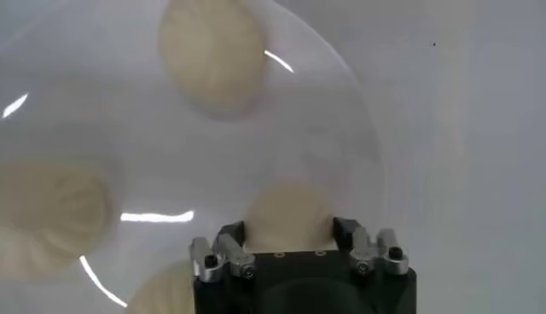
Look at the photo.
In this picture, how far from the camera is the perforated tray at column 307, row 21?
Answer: Not in view
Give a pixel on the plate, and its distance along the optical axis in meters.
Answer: column 358, row 119, 0.247 metres
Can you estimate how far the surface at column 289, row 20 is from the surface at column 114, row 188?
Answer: Around 0.194 metres
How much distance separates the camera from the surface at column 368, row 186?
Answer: Around 0.252 metres
